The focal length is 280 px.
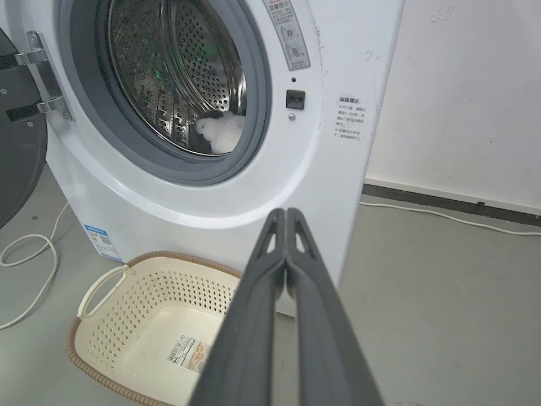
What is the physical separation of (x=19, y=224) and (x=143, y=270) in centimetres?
63.4

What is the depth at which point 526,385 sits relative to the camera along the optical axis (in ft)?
1.613

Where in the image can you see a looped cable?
(18, 259)

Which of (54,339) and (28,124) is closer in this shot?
(28,124)

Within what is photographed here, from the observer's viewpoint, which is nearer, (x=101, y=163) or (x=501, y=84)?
(x=101, y=163)

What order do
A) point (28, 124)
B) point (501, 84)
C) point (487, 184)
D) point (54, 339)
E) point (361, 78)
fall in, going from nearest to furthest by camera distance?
point (361, 78) < point (28, 124) < point (54, 339) < point (501, 84) < point (487, 184)

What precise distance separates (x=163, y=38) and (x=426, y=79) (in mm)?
642

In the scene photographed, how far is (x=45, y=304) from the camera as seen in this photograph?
657 mm

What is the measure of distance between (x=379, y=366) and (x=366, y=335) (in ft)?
0.207

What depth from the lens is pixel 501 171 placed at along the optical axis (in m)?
0.759

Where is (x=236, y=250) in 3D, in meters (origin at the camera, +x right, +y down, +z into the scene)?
(-0.063, 0.088, 0.511)

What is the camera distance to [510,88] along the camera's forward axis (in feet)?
2.105

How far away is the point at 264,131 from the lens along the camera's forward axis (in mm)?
374

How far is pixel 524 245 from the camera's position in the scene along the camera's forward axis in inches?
29.99

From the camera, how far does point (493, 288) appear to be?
0.659 m

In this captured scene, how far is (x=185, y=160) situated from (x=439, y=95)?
0.673m

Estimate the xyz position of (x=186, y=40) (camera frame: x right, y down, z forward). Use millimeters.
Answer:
(-189, -365, 615)

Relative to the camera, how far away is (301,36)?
0.937ft
